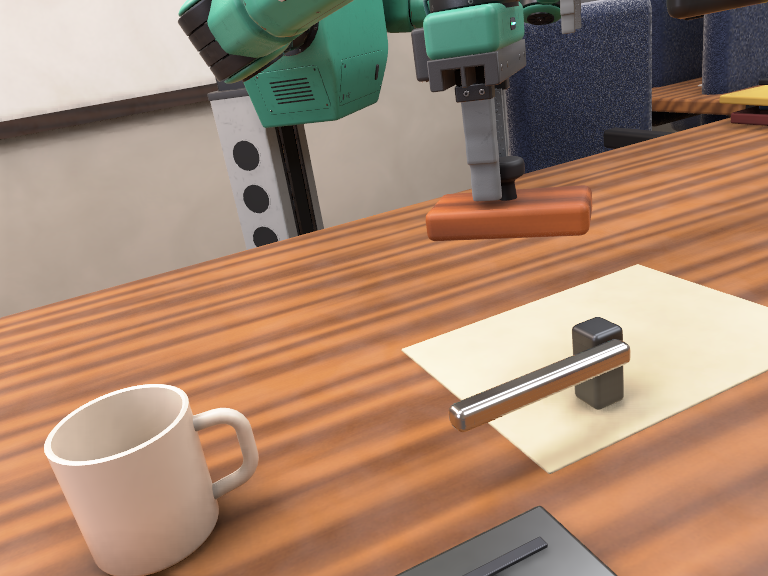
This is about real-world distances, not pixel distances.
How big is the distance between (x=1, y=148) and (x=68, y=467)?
98.72 inches

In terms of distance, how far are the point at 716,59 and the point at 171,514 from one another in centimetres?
212.5

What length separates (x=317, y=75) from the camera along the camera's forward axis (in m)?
1.187

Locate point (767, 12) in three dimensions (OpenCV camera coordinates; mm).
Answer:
(1187, -852, 1979)

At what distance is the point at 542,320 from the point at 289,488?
1.061 ft

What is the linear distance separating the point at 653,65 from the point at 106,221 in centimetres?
223.1

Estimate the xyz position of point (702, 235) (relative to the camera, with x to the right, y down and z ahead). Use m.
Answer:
(0.411, -0.068, 0.826)

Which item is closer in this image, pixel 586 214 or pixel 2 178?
pixel 586 214

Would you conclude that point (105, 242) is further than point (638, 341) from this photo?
Yes

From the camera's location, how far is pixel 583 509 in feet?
1.368

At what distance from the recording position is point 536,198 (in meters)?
0.477

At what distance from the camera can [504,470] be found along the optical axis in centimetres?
46.4

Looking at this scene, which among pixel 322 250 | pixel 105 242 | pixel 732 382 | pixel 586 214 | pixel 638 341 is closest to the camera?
pixel 586 214

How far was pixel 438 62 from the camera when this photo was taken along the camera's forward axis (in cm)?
41.2

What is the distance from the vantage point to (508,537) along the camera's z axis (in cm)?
38.7

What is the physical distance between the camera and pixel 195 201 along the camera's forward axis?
280.4 centimetres

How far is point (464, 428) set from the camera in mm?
423

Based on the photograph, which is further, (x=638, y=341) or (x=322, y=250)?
(x=322, y=250)

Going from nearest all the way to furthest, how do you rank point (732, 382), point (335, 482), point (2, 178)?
point (335, 482) < point (732, 382) < point (2, 178)

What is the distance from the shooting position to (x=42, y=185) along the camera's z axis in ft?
8.337

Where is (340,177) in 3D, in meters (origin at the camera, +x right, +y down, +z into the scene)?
(-0.208, -0.527, 3.052)

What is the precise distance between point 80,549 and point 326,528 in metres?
0.179
